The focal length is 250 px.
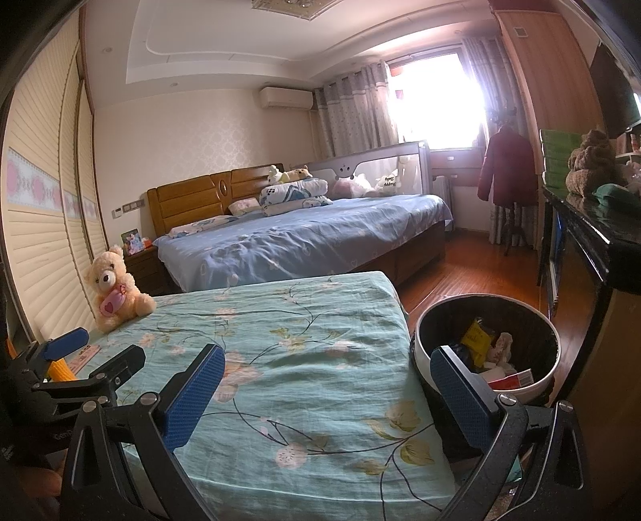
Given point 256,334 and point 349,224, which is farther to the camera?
point 349,224

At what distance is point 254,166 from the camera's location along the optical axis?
2.845 meters

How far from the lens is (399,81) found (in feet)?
7.415

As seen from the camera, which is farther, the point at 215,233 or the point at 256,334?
the point at 215,233

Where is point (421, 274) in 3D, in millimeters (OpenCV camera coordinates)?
(686, -8, 1678)

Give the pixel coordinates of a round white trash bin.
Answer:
(542, 384)

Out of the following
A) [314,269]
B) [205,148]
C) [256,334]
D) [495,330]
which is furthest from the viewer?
[205,148]

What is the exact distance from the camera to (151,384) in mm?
281

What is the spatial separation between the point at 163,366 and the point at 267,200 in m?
1.862

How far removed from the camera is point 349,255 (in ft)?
3.379

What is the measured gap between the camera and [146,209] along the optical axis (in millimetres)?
2041

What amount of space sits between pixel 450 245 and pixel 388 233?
1.309 m

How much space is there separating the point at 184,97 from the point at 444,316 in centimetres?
330.4

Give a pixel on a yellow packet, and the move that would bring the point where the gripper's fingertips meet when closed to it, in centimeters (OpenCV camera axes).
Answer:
(475,335), offset (21.6, 5.0, 17.4)

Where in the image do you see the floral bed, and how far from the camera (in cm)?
(305, 345), 34.8 cm

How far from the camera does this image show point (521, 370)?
26.0 centimetres

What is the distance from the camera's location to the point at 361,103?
2.580m

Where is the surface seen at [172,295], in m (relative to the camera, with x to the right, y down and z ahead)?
(-0.459, 0.060, 0.637)

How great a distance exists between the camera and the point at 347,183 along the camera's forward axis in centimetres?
240.7

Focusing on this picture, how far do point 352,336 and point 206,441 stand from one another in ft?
0.798
